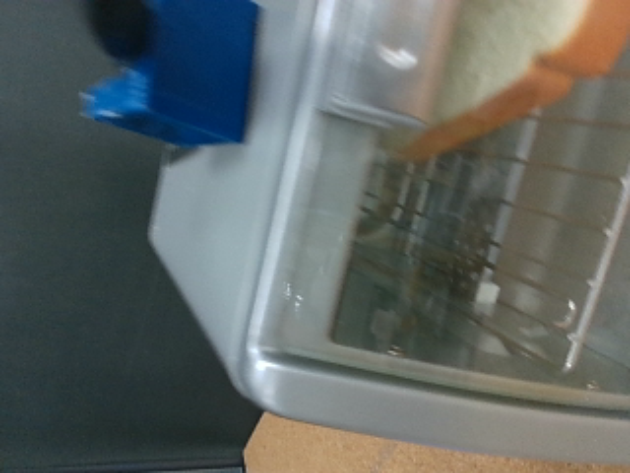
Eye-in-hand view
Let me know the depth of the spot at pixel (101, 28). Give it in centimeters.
16.0
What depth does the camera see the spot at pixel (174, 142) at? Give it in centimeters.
23.0
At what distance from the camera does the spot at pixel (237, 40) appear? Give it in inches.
8.1
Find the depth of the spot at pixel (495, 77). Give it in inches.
9.4
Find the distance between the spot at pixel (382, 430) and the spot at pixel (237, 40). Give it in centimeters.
13.9
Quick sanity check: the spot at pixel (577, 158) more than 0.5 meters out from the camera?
nope
